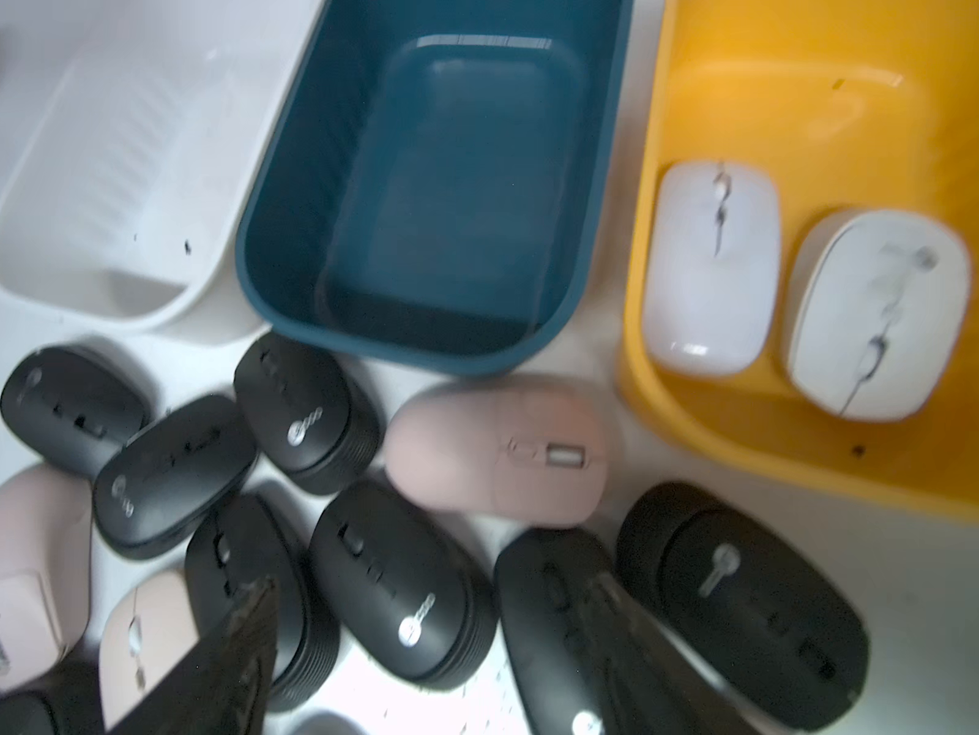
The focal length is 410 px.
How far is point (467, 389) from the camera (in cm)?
20.3
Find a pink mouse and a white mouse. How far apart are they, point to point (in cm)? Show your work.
Pink mouse: pixel (503, 450), depth ≈ 18.4 cm
White mouse: pixel (711, 282), depth ≈ 19.5 cm
Difference in the image plane ≈ 12.4 cm
Depth difference = 19.5 − 18.4 = 1.1 cm
Straight-line distance = √(difference in the image plane² + depth difference²) = √(12.4² + 1.1²) = 12.4 cm
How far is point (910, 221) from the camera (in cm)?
18.4
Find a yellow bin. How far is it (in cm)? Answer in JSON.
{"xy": [866, 98], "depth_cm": 23.0}
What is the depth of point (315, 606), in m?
0.195
